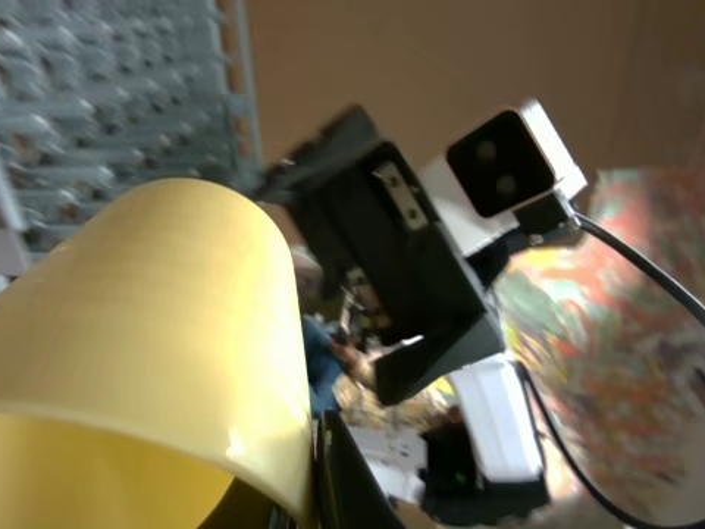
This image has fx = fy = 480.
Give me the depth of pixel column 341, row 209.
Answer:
Around 10.0 inches.
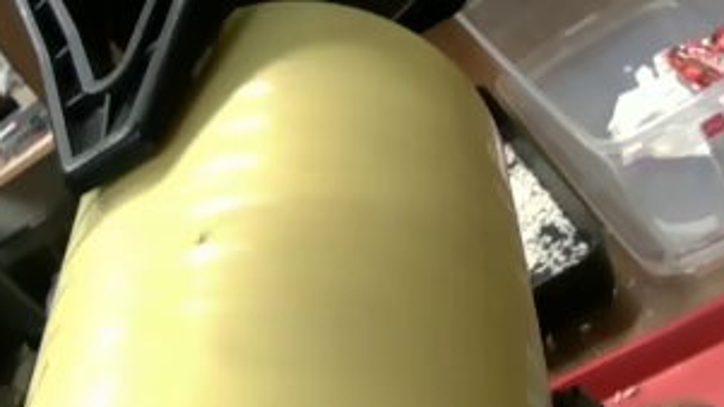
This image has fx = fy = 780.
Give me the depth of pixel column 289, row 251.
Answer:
Around 3.2 inches.
